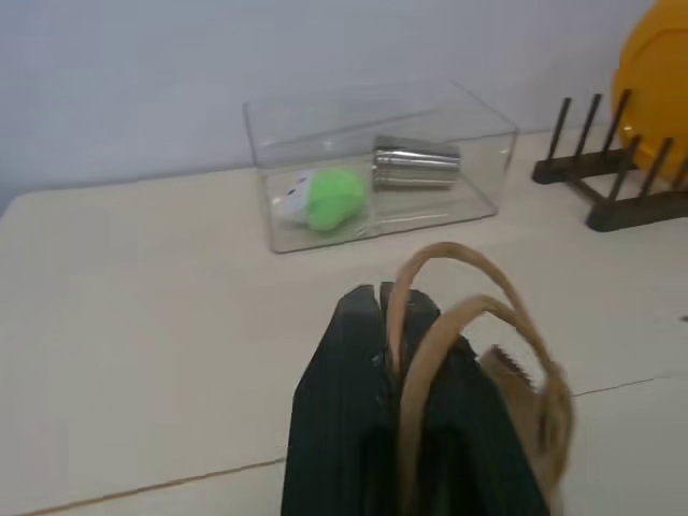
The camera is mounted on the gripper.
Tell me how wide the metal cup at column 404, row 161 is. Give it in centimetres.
Roughly 5 cm
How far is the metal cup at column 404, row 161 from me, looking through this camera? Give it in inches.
Roughly 18 in
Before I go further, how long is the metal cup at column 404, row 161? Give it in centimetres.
Roughly 9 cm
